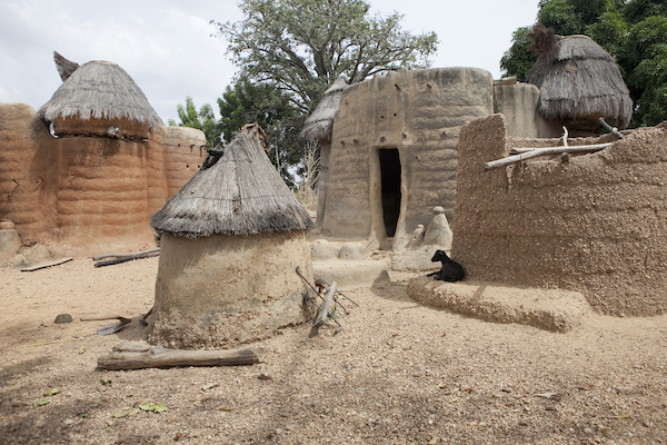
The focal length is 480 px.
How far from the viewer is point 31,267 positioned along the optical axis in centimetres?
884

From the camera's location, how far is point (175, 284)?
13.8 ft

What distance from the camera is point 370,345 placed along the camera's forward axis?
4.11m

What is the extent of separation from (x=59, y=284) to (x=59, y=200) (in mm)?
2766

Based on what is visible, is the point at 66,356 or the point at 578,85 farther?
the point at 578,85

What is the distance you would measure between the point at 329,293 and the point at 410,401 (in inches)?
70.6

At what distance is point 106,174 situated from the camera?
9.88m

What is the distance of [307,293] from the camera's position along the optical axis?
4.66 meters

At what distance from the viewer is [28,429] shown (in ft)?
9.32

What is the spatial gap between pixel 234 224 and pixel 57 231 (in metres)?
7.36

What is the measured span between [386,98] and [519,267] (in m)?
5.20

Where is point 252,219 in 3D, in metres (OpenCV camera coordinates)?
(-0.70, -0.02, 4.21)

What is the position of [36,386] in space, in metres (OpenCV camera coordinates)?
(-2.14, 1.18, 3.48)

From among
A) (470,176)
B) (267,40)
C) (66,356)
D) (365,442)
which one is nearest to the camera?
(365,442)

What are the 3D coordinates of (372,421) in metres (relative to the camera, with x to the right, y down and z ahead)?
(0.23, 1.17, 2.85)

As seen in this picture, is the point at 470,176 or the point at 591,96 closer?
the point at 470,176

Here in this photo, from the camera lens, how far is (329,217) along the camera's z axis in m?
10.0

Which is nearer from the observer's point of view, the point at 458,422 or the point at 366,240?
the point at 458,422

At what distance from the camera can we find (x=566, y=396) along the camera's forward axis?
2973 mm

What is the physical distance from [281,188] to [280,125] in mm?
15785

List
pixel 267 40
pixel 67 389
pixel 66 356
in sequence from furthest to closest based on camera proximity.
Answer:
1. pixel 267 40
2. pixel 66 356
3. pixel 67 389

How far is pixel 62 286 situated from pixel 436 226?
5.94 meters

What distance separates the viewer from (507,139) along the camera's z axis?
195 inches
